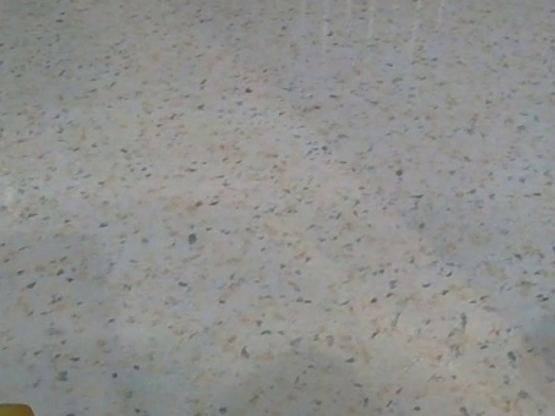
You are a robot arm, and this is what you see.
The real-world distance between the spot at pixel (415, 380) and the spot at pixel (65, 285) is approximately 5.2 in.
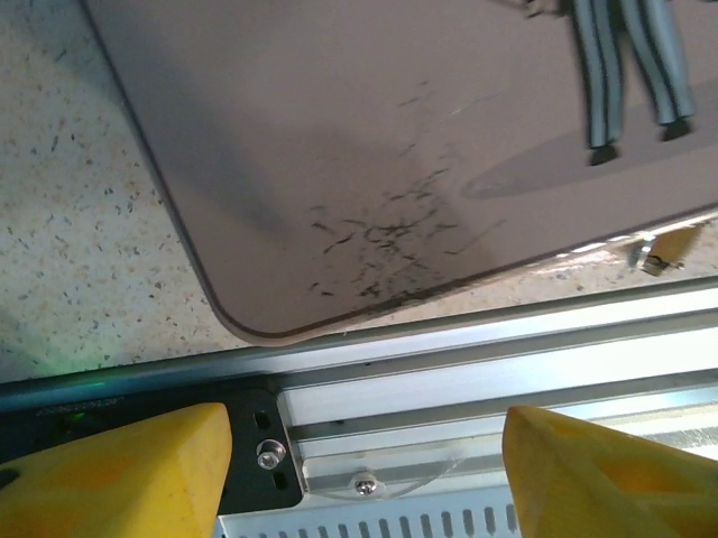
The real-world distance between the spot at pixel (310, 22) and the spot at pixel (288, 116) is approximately 0.7 in.
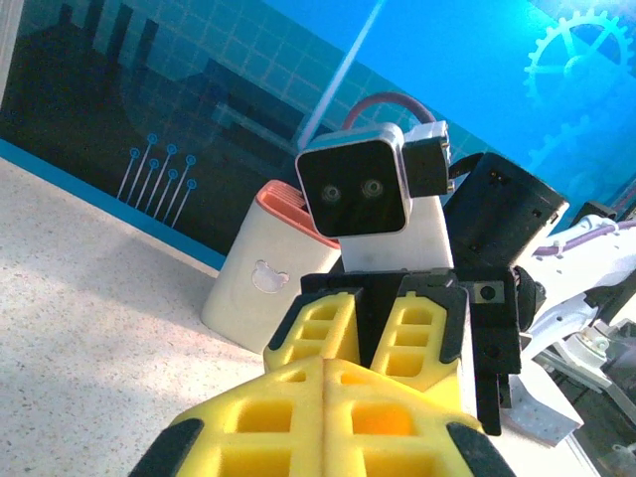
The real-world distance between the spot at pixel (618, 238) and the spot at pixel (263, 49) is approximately 21.0 in.
